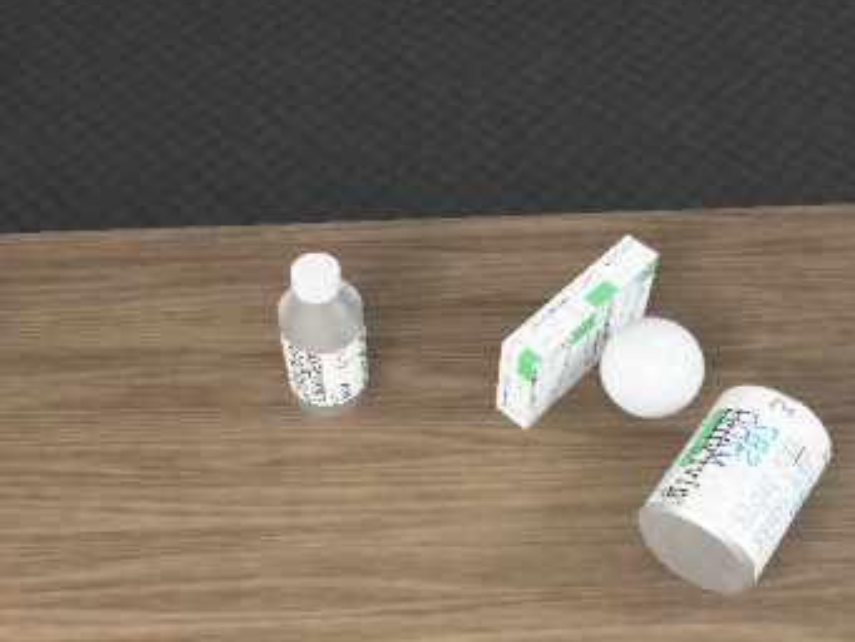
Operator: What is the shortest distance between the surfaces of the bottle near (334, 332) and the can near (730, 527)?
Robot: 201 mm.
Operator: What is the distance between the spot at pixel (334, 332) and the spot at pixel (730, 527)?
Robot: 259 mm.
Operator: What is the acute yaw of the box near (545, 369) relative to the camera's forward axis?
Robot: 44°.
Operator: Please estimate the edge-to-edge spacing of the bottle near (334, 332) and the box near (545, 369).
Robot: 90 mm.
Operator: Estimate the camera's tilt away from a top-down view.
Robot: 38°.
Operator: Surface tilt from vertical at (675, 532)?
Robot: 0°.
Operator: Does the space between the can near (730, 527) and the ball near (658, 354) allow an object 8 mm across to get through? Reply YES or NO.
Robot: YES.
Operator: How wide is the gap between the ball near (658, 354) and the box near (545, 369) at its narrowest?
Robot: 7 mm.
